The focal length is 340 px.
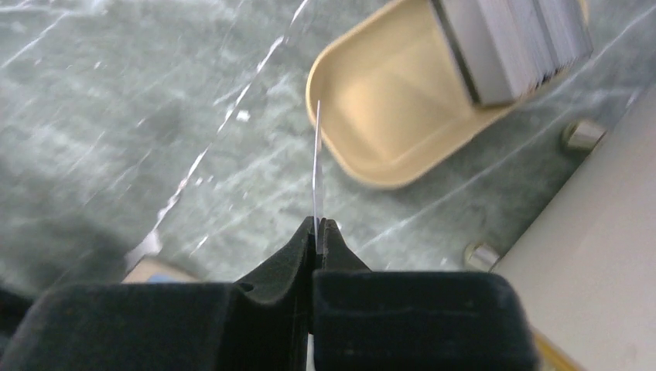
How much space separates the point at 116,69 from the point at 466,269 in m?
0.32

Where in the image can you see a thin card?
(318,162)

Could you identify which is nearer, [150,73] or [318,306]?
[318,306]

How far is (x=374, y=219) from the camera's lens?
274 mm

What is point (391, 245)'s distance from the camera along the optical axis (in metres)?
0.28

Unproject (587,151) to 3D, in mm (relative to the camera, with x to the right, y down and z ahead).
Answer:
(201, -25, 264)

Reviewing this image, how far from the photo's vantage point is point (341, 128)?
0.26m

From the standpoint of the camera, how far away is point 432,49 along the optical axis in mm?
252

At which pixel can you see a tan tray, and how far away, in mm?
(372, 146), 260 mm

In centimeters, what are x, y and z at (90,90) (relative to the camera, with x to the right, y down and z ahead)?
(-17.3, -6.7, 23.6)

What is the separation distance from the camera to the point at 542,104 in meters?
0.27

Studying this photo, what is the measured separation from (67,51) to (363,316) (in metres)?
0.29

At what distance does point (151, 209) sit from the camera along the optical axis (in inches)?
10.06

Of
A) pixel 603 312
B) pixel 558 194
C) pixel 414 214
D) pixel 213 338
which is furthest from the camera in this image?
pixel 414 214

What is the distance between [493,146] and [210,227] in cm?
23.5

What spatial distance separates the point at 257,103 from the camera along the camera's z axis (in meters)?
0.25

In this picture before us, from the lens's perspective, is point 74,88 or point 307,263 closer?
point 307,263

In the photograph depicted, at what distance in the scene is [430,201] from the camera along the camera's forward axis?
0.28m

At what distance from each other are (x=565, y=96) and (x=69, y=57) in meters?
0.38
